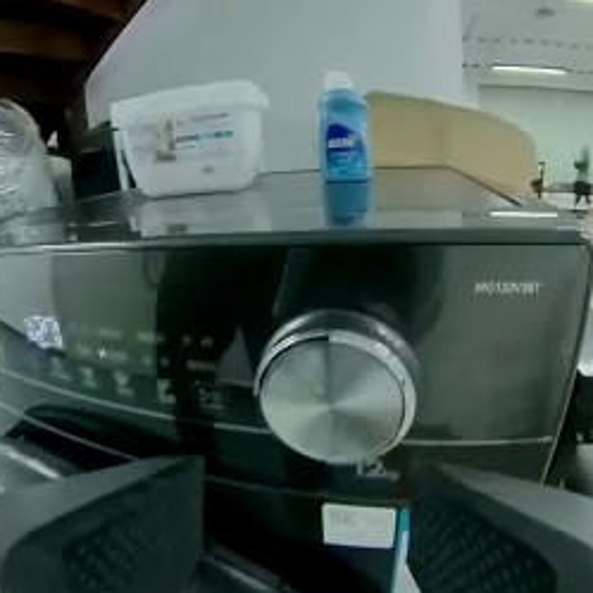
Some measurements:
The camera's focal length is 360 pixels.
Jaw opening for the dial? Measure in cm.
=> 5.9 cm
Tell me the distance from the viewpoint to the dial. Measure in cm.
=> 12.9 cm
